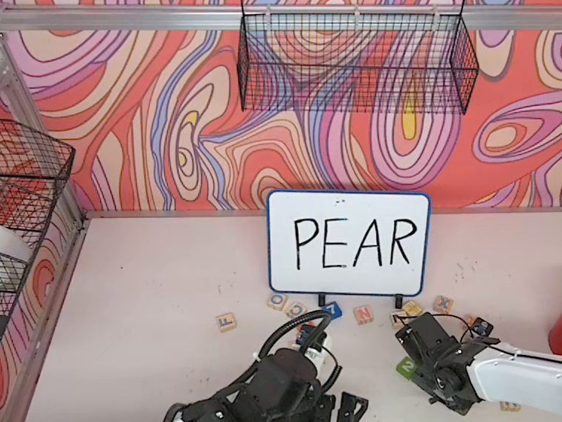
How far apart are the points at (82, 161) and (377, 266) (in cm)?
66.2
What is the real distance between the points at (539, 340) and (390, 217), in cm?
36.3
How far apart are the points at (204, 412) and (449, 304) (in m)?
0.605
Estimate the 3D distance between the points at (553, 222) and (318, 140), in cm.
57.8
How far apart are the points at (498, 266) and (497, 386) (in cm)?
53.7
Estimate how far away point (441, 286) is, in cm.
109.2
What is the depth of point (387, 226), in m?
1.007
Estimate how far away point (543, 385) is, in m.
0.574
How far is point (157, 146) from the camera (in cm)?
113.0
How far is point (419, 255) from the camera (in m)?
1.022
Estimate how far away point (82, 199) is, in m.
1.229
